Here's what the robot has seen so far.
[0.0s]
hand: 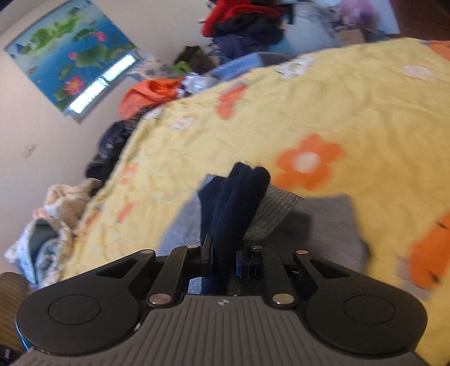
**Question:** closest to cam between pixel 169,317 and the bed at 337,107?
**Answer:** pixel 169,317

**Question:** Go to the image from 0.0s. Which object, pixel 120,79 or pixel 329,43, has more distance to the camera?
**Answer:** pixel 120,79

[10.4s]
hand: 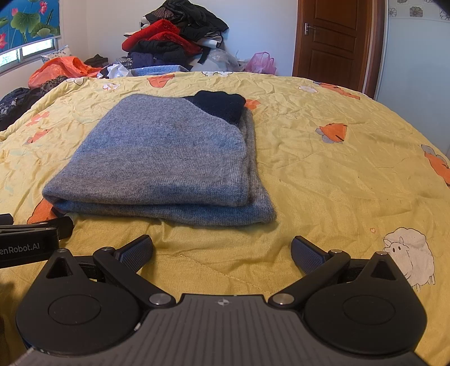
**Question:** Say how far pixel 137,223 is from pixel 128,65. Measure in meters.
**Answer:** 1.738

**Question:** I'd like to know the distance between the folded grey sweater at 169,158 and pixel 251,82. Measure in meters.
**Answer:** 0.440

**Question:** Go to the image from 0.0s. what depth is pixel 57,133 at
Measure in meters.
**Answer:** 1.641

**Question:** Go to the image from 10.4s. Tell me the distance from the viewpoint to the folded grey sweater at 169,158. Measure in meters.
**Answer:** 0.195

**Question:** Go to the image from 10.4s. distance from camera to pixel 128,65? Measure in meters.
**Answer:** 1.368

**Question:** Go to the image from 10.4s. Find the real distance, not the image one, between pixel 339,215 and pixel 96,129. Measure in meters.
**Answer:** 0.279

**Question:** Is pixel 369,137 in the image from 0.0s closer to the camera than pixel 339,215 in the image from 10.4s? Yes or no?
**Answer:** No

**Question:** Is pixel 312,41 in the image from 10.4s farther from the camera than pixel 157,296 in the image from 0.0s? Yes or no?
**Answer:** Yes

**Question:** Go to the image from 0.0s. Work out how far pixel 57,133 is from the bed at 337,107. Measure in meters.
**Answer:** 2.391

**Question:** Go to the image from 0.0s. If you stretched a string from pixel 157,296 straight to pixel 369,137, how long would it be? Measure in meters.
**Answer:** 0.276

